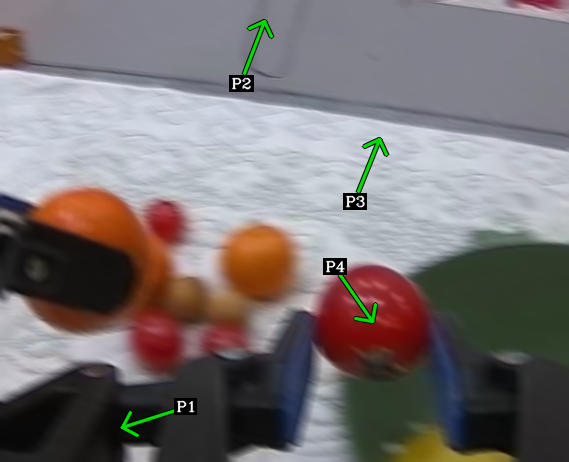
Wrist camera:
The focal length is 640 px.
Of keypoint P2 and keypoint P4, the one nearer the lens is keypoint P4.
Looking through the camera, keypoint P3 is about 59 cm away.
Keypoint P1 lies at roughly 9 cm from the camera.
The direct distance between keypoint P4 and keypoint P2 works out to 163 cm.
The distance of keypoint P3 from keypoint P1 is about 52 cm.
